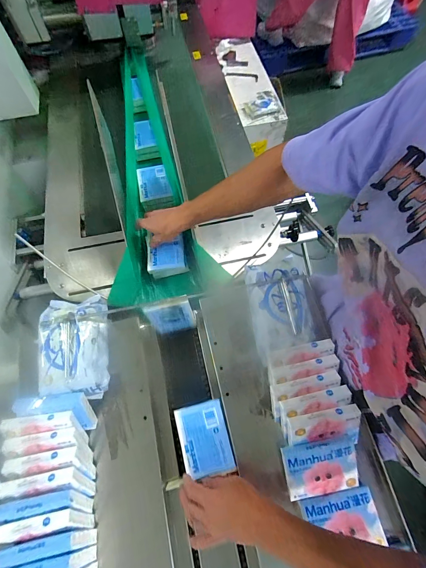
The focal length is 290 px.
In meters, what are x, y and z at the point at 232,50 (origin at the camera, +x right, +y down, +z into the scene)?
(0.085, -1.035, 1.264)

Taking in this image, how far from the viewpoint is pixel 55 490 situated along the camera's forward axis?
0.446 m

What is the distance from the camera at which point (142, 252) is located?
705 mm

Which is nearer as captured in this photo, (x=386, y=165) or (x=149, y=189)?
(x=386, y=165)

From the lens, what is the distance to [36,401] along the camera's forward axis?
1.634 feet

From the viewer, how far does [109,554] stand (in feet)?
1.620

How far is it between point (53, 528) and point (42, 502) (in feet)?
0.126

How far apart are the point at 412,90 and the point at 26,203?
4.183 feet

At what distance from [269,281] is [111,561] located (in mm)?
566

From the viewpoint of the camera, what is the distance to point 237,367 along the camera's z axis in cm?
57.0

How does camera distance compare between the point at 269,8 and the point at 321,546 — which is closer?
the point at 321,546

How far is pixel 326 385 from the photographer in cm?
47.8

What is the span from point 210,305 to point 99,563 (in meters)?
0.475

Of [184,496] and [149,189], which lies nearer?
[184,496]

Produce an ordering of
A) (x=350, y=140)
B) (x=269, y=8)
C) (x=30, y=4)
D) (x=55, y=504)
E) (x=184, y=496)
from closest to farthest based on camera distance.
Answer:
(x=350, y=140) < (x=55, y=504) < (x=184, y=496) < (x=30, y=4) < (x=269, y=8)

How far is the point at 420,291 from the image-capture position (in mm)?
282

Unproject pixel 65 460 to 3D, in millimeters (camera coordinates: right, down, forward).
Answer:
(-234, 281, 455)

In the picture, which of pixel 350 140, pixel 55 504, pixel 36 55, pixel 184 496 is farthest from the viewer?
pixel 36 55

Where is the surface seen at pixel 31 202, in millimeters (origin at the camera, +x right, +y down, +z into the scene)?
(-723, -323, 1134)

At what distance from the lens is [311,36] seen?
78.48 inches

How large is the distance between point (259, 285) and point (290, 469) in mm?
310

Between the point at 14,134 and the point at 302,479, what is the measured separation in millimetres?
1326

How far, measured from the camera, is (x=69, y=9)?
902mm
